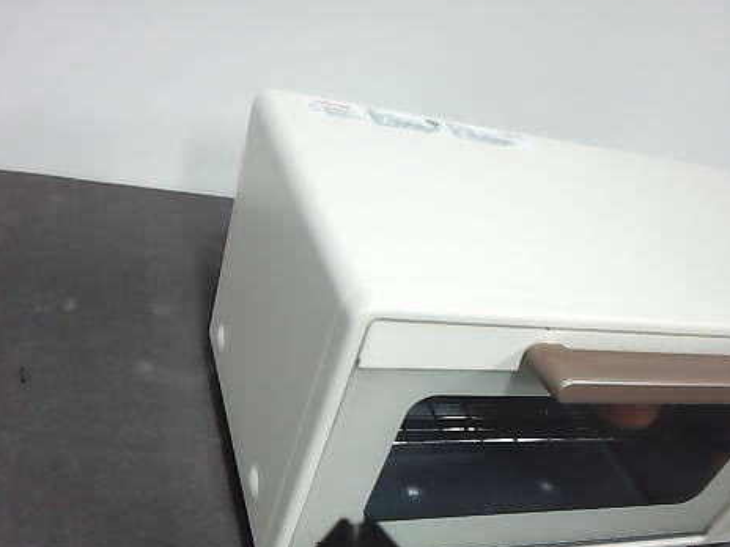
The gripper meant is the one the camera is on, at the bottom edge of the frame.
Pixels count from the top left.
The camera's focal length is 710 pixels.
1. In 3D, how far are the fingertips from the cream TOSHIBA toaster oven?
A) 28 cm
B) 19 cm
B
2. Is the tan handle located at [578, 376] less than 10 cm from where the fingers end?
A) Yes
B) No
B
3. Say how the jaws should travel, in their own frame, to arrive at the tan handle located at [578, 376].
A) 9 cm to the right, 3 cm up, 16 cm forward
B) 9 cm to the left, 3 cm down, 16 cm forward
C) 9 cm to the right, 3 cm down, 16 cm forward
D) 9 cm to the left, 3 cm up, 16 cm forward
C
